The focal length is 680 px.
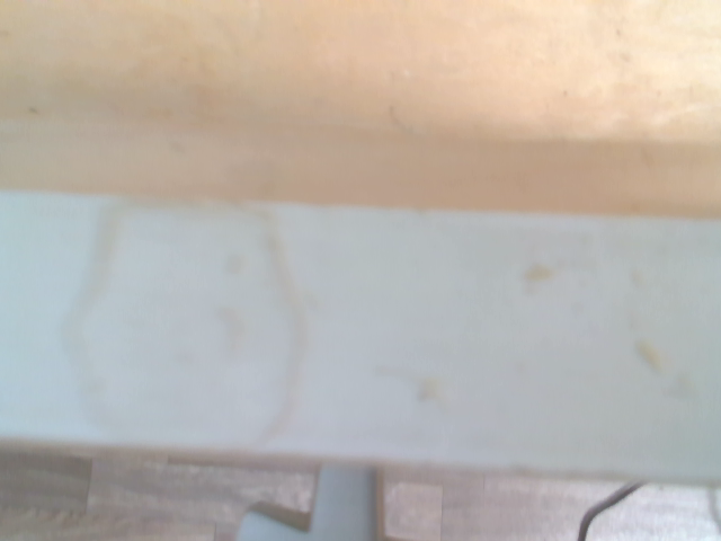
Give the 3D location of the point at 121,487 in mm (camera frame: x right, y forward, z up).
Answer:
(-305, 877, -273)

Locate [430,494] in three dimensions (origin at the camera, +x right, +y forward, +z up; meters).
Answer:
(0.087, 0.852, -0.274)

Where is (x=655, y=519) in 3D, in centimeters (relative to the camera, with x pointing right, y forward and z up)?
(35.5, 83.2, -29.7)

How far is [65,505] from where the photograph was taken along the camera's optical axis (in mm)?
878

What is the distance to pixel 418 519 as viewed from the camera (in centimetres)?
84.8

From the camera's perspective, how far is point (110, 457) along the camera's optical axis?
885mm

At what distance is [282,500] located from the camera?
2.828 ft

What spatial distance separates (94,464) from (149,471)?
0.240ft

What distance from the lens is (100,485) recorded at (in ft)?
2.885

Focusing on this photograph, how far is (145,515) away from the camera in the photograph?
869mm

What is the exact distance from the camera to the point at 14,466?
89.2 cm

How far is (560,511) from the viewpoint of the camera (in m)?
0.840

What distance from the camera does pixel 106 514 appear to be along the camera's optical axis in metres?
0.872
